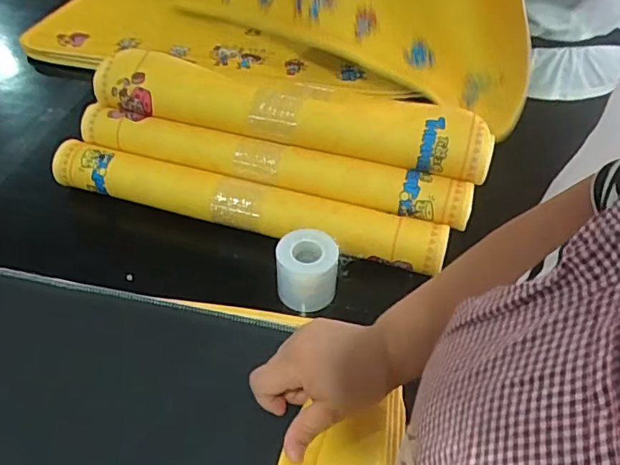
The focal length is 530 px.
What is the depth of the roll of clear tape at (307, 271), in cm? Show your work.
Opposite edges: (307, 228), (307, 313)
Actual span ≈ 9.5 cm
Apparent span = 313 - 228 = 85 px
Distance from the camera = focal length * actual span / apparent span = 530 * 9.5 / 85 = 59.2 cm
